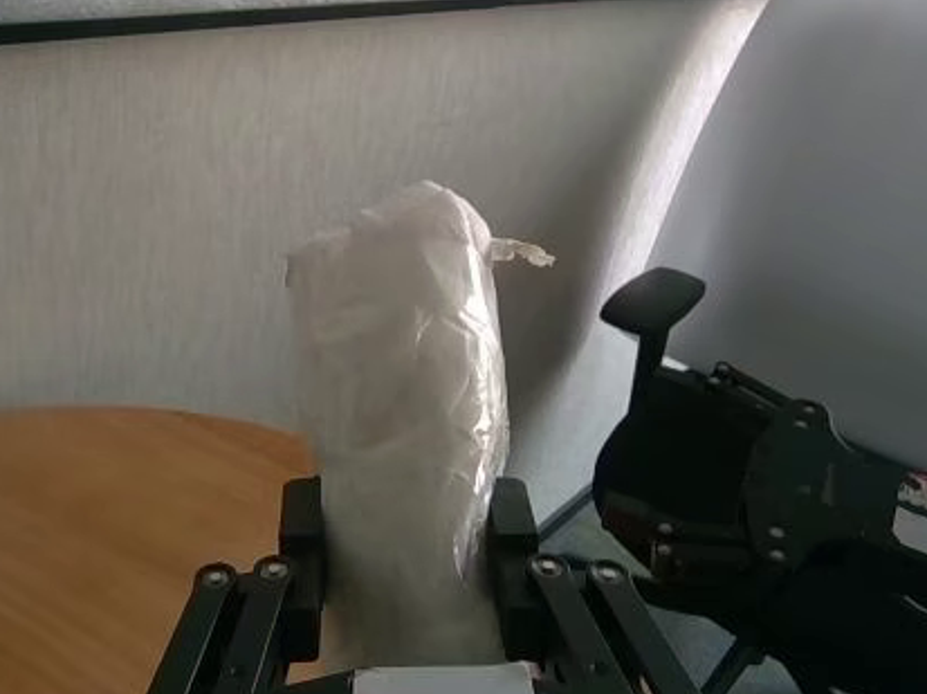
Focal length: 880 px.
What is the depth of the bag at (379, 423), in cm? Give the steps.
Real size ≈ 4.1 cm
Edges: (301, 423), (508, 423)
Size in the image = 508 − 301 = 207 px
Distance = focal length × real size / size in the image = 880 × 4.1 / 207 = 17.4 cm
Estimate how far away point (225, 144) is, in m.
0.67
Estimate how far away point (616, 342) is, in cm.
153.5
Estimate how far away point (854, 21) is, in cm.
114.1
